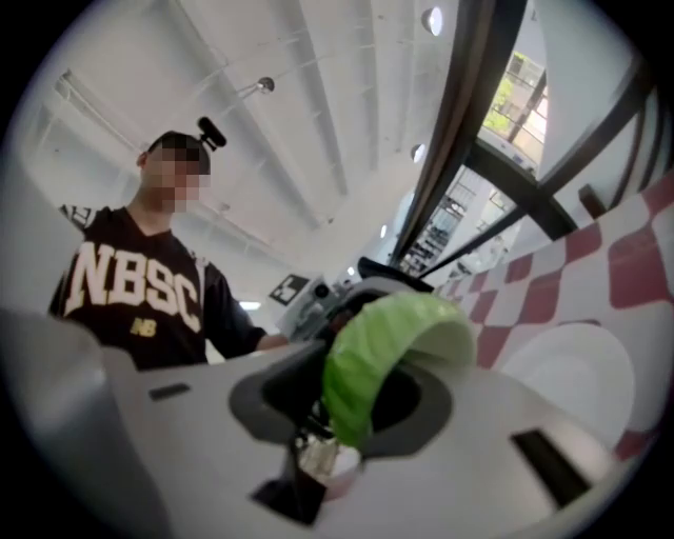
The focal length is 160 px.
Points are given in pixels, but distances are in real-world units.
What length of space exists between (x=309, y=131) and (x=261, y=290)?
4.200 metres

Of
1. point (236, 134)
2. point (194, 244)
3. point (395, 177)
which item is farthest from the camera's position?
point (395, 177)

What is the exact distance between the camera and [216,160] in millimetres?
1789

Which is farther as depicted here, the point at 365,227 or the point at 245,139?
the point at 365,227

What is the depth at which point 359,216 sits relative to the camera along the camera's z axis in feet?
16.037

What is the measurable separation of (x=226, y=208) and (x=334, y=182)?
10.311 feet

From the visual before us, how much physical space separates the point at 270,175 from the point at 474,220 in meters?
5.962

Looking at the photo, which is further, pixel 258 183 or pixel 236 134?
pixel 258 183

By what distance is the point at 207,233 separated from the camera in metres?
2.302

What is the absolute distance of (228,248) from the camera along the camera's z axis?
9.278 feet

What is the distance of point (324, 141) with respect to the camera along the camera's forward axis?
10.319ft

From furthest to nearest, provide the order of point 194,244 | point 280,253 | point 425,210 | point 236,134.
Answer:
1. point 280,253
2. point 194,244
3. point 236,134
4. point 425,210

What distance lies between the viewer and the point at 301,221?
4.304 m

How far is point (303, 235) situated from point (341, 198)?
5.890 feet

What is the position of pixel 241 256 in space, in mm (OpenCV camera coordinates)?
(-2222, -223, 3222)

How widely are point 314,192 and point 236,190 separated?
207.1 centimetres

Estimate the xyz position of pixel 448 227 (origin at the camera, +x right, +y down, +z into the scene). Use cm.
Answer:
(369.0, -132.1, 478.8)

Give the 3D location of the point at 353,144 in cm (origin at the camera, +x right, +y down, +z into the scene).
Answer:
(33.9, -331.0, 370.0)

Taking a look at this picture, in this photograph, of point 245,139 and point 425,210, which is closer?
point 425,210

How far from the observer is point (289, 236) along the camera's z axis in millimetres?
4228

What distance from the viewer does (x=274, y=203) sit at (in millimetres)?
3226

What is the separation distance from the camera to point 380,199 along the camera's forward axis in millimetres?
4803

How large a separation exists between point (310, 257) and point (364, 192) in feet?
9.178
